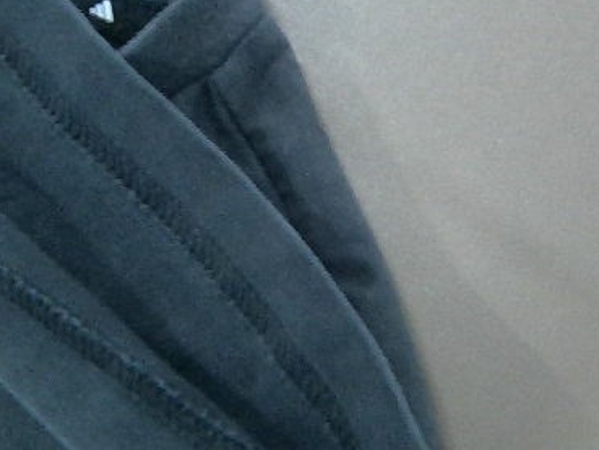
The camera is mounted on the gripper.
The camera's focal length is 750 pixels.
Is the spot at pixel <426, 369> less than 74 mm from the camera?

No.

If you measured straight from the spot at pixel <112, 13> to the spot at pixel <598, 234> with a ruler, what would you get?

120 mm.

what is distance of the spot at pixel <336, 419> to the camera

156 mm.

